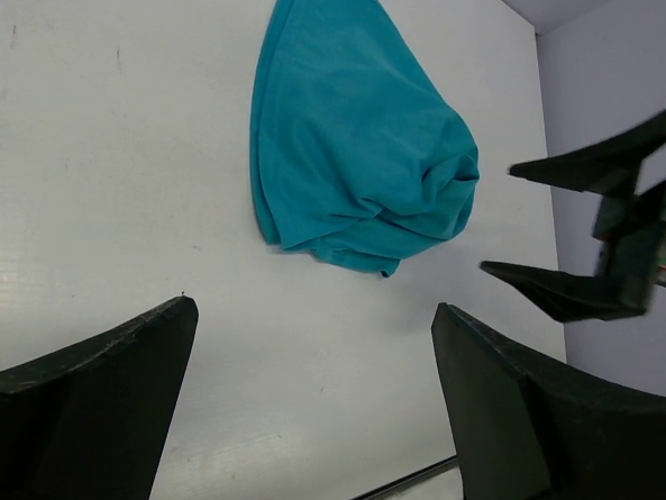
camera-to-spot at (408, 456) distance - 47.9 centimeters
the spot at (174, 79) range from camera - 35.9 centimeters
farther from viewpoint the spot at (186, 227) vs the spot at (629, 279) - the spot at (186, 227)
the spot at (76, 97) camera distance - 31.0 centimeters
